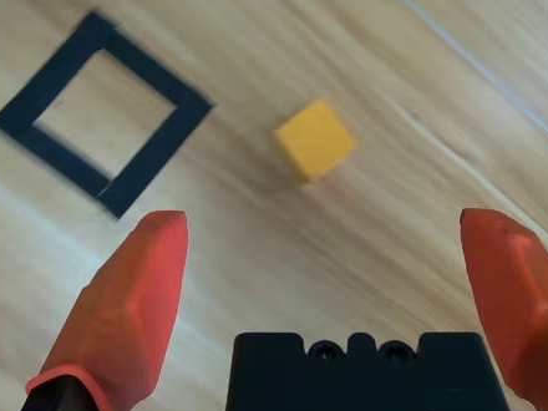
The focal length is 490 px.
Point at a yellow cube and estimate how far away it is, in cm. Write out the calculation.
Location: (314, 138)
Opposite edges: (297, 113), (334, 166)
Size in the image = √((334 - 297)² + (166 - 113)²) = 65 px
Physical size ≈ 4.2 cm
Distance = focal length × physical size / size in the image = 490 × 4.2 / 65 = 31.7 cm
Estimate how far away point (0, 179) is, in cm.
31.5
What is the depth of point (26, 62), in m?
0.319
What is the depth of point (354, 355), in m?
0.080
